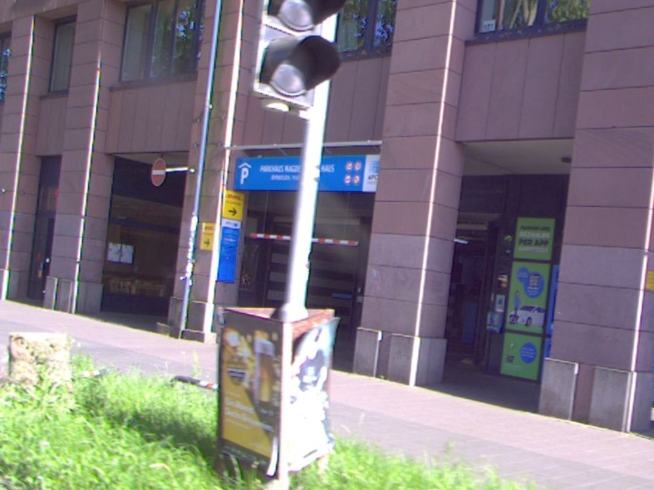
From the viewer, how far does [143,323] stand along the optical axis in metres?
20.9

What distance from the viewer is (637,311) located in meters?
9.74

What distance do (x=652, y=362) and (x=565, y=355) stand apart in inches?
45.3

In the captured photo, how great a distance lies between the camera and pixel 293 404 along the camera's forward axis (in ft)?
15.5

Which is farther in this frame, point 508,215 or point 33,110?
point 33,110

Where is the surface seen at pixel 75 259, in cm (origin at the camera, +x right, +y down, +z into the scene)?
(-574, 40, 2122)

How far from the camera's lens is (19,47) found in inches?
978

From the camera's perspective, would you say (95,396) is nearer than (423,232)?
Yes

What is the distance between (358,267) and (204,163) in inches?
187

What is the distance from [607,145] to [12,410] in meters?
7.57

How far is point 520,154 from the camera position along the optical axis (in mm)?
13069

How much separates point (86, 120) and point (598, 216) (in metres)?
14.6

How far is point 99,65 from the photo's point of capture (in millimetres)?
21507

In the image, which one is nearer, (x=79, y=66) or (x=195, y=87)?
(x=195, y=87)

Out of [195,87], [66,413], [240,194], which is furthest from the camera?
[195,87]

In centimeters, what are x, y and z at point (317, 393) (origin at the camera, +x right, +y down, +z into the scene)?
(-5, 88, 512)

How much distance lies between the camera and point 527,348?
1454 centimetres

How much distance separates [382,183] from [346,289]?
11.7 metres

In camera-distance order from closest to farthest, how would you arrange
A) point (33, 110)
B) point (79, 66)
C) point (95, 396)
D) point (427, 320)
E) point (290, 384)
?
point (290, 384) < point (95, 396) < point (427, 320) < point (79, 66) < point (33, 110)

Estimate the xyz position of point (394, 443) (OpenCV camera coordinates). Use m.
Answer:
(0.66, 1.89, 8.07)

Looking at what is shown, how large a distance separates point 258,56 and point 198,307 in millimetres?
12634

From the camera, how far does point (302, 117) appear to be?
515 cm

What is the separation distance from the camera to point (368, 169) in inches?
561
